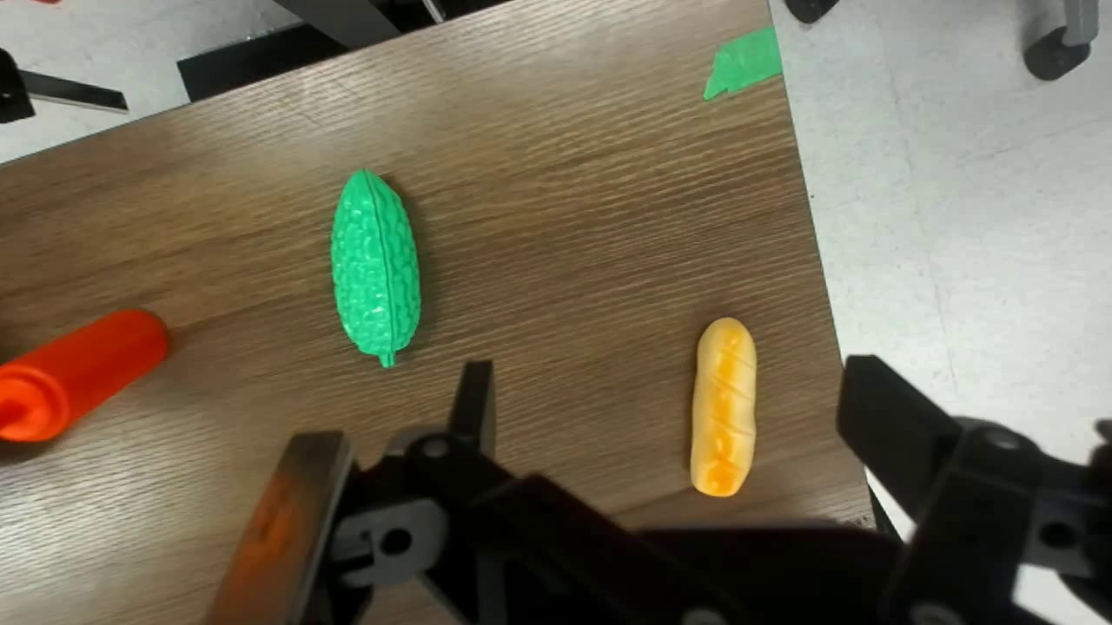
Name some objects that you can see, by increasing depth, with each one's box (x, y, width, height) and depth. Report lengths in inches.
1. red plastic bottle: [0, 310, 169, 132], 10.6 in
2. green toy bitter melon: [331, 170, 89, 197], 12.1 in
3. green tape: [704, 27, 78, 74], 12.9 in
4. yellow toy bread: [691, 318, 66, 179], 13.8 in

